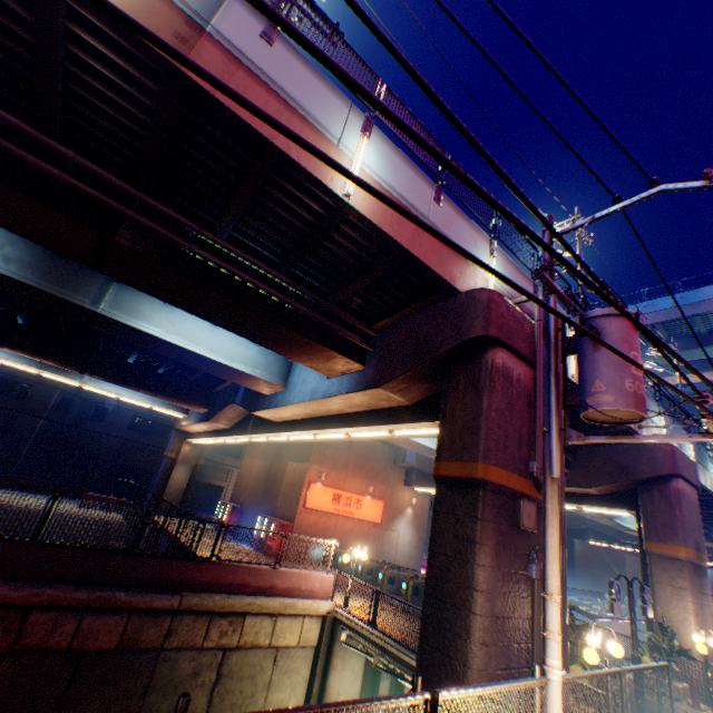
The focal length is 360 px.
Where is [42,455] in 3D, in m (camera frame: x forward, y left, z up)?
(35.28, 31.04, -9.76)

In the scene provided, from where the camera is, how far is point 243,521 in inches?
1101

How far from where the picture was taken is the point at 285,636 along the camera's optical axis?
12945 mm

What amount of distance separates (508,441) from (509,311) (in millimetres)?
3239

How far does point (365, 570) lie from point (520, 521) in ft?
50.6

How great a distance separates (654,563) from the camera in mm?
15078

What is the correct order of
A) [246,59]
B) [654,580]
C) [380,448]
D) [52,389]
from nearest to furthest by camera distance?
[246,59] < [654,580] < [380,448] < [52,389]

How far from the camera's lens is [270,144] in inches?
255

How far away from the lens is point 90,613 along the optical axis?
988 cm

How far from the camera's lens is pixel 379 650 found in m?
11.9

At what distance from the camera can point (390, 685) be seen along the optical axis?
14.7 meters

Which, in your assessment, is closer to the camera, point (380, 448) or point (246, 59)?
point (246, 59)

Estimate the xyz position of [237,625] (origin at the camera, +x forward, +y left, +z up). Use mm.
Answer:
(12055, 4012, -9098)

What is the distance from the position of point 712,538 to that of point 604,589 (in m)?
20.1

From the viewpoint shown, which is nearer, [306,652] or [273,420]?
[306,652]

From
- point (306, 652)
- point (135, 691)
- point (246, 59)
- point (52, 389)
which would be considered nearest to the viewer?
point (246, 59)

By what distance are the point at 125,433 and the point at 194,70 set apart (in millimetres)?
45257

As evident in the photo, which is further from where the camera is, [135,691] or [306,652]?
[306,652]

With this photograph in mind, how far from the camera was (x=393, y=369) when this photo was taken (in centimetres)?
1007

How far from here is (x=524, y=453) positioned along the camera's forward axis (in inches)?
324

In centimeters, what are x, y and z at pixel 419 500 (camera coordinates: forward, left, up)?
(2939, -519, -1189)

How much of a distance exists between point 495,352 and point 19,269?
13930mm

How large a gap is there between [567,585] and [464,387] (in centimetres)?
5734
